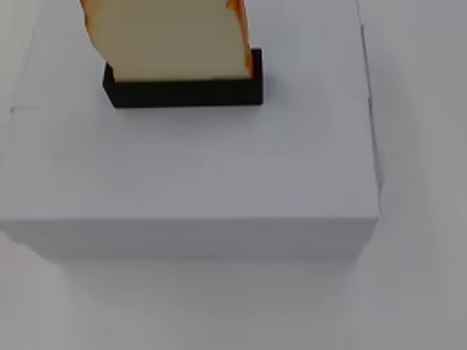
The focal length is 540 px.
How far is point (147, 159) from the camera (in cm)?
40.4
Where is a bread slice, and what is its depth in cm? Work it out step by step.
Location: (161, 0)
Endpoints: (86, 13), (243, 8)
Size in the image = sqrt((243 - 86)**2 + (13 - 8)**2) = 157 px
Real size ~ 9.9 cm
Distance = focal length * real size / size in the image = 540 * 9.9 / 157 = 34.1 cm
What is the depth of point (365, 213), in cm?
37.3
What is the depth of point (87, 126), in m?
0.422
